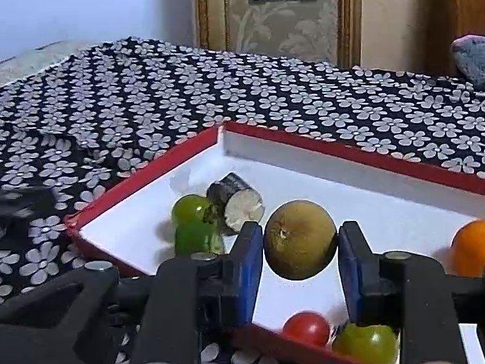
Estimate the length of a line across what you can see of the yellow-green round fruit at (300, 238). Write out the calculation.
Physical size: about 2.3 cm
Edges: (300, 199), (300, 280)
Apparent size = 280 - 199 = 81 px
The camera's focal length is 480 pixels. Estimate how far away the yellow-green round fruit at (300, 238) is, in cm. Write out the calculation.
Distance from the camera = focal length * physical size / apparent size = 480 * 2.3 / 81 = 13.6 cm
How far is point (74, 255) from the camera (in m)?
0.307
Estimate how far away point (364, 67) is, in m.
1.293
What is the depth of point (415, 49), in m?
1.321
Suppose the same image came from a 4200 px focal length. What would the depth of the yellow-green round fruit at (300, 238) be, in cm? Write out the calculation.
Distance from the camera = focal length * physical size / apparent size = 4200 * 2.3 / 81 = 119.3 cm
